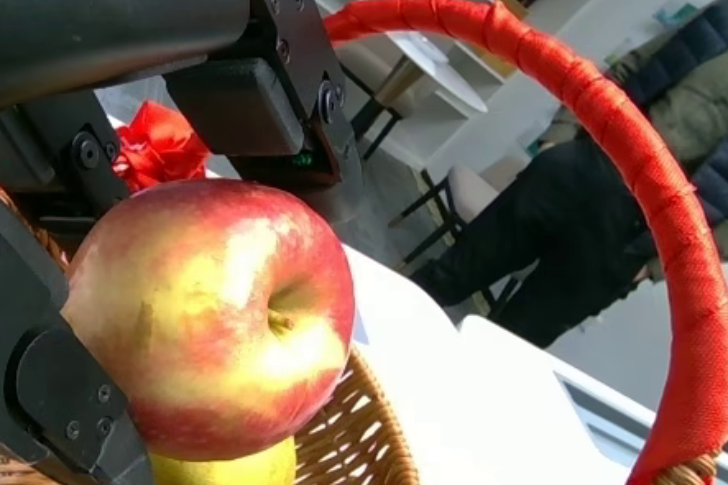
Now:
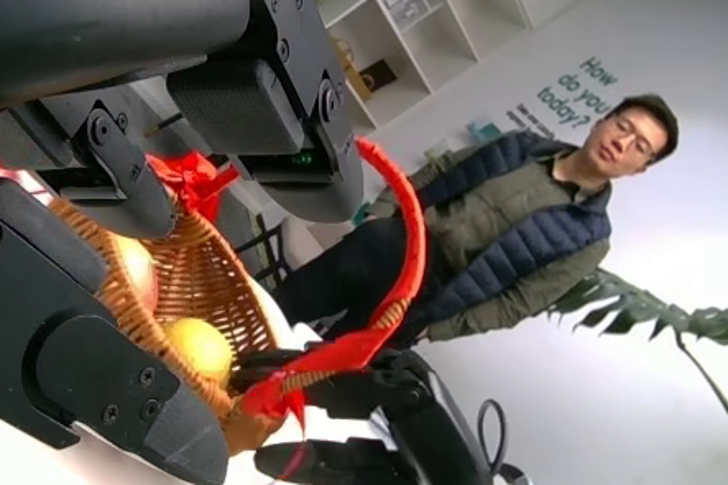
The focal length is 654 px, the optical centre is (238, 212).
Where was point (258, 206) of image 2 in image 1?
[420, 160]
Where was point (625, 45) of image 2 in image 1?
out of view
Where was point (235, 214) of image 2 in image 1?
[397, 175]
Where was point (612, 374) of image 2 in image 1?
out of view
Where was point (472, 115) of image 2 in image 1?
[659, 1]
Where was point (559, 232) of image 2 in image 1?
out of view
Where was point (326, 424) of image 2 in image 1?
[525, 462]
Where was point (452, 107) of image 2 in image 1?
out of view
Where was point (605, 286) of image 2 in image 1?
out of view
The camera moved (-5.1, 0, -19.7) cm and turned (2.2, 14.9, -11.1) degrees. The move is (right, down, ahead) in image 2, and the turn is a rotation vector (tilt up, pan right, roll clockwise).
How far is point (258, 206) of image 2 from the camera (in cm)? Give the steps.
In image 1: (420, 160)
Lens distortion: small
Corrected for the turn = (420, 160) rotated by (-2.2, -14.9, 11.1) degrees = (250, 205)
Parallax in x = 250 − 258 = -8 px, too small to triangulate
Estimated depth ≈ 429.8 cm
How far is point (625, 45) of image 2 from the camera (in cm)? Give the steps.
In image 1: out of view, so can't triangulate
Estimated depth ≈ 340.8 cm
